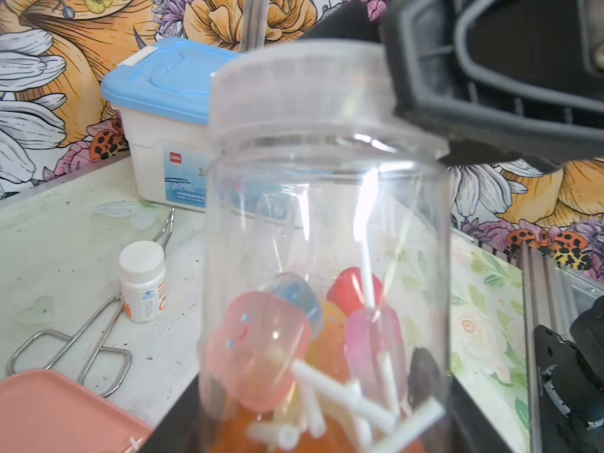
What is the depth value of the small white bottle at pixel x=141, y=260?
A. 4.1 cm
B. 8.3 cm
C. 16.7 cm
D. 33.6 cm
D
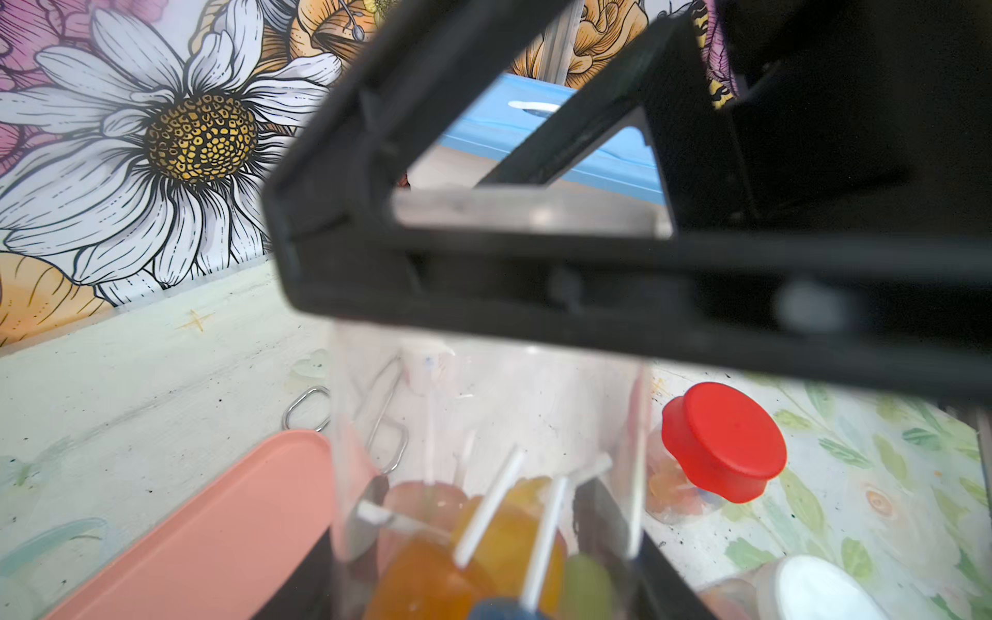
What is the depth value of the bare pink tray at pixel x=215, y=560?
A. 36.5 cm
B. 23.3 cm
B
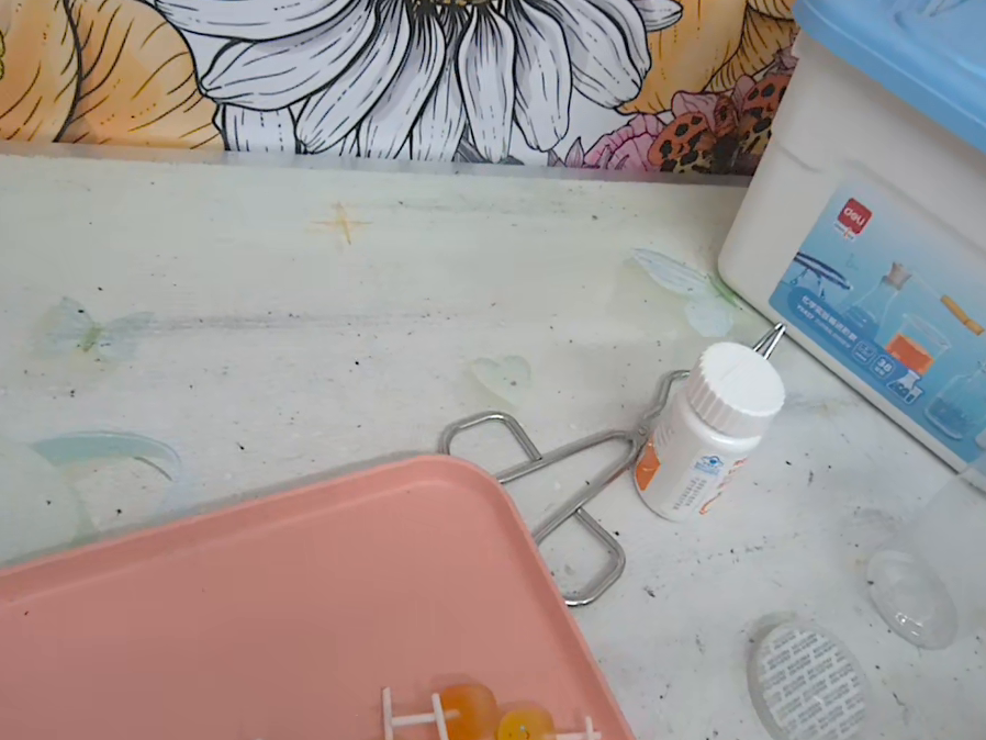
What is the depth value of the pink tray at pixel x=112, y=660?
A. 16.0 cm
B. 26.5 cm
B
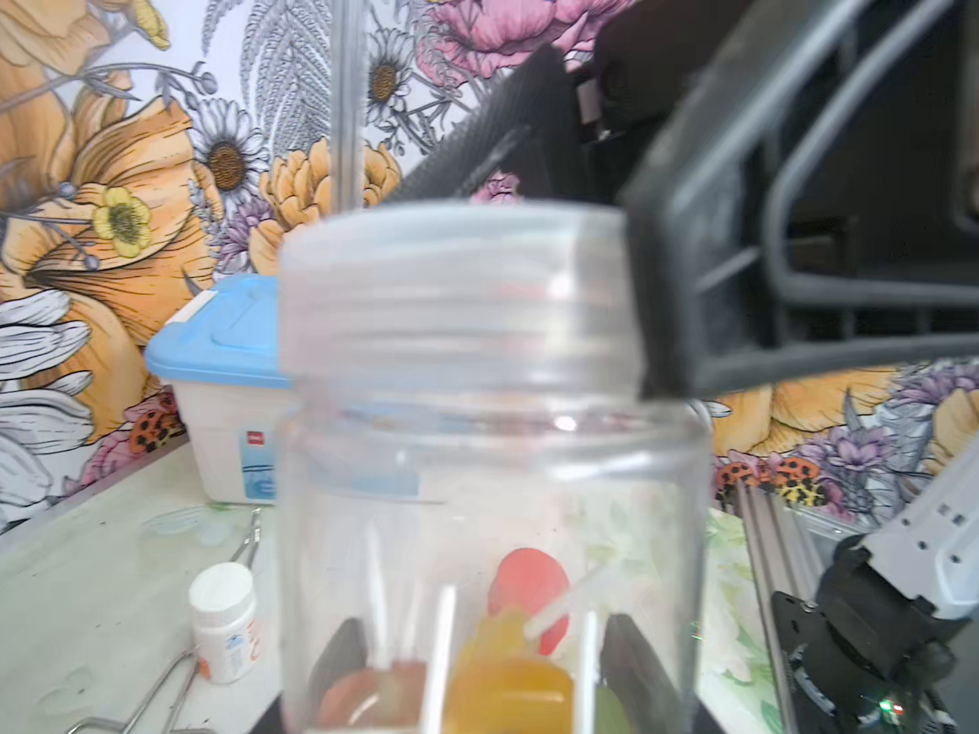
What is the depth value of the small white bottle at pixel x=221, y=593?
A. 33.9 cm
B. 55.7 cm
A
